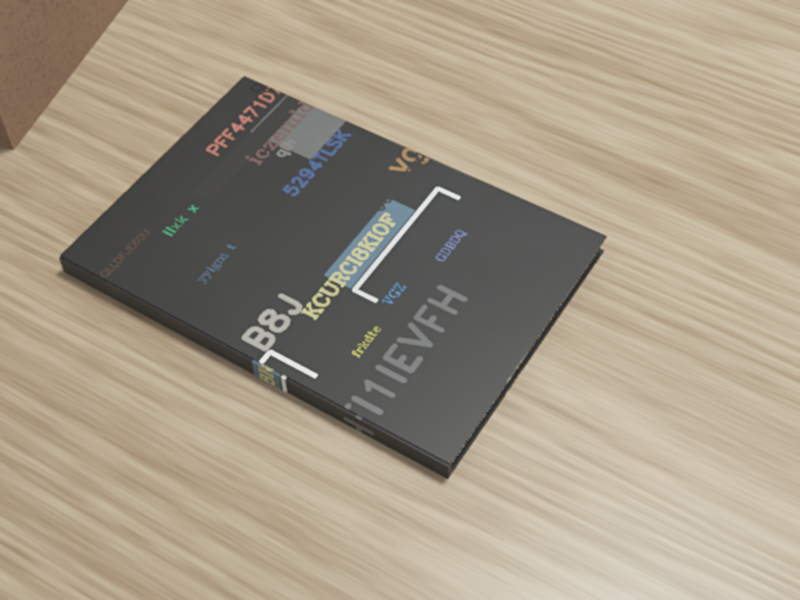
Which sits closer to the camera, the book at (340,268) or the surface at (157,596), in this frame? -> The surface at (157,596).
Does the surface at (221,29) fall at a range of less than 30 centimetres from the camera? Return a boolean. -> False
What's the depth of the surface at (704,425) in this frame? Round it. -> 46 centimetres.
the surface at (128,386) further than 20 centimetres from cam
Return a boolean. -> True
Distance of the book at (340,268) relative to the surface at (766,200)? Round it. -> 19 centimetres.
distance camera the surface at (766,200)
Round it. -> 53 centimetres.
